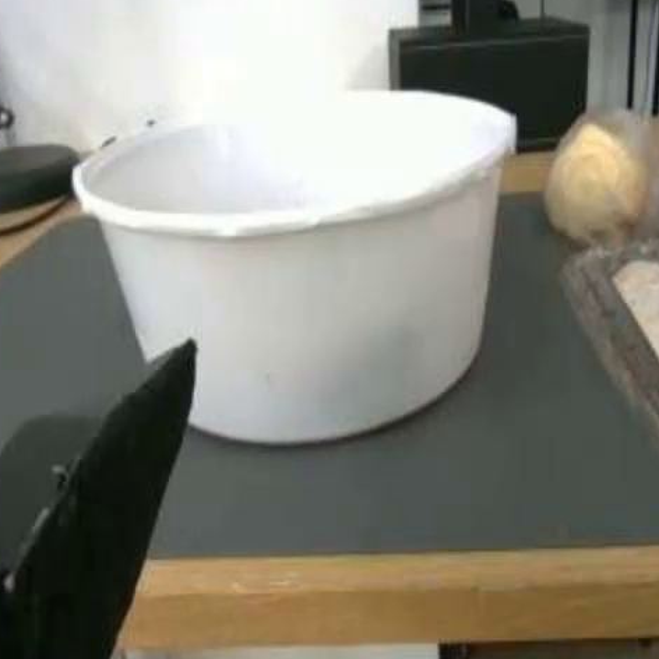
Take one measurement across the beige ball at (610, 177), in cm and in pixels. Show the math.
Physical span ~ 7.7 cm
Edge pixels: (545, 186), (651, 173)
Span in pixels = sqrt((651 - 545)**2 + (186 - 173)**2) = 107 px
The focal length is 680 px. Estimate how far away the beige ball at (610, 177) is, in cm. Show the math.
Depth = focal length * physical span / span in pixels = 680 * 7.7 / 107 = 48.9 cm
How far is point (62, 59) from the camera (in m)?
0.893
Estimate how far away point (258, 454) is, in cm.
31.7
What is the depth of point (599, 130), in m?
0.511
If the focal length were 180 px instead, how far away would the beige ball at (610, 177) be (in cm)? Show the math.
Depth = focal length * physical span / span in pixels = 180 * 7.7 / 107 = 13.0 cm
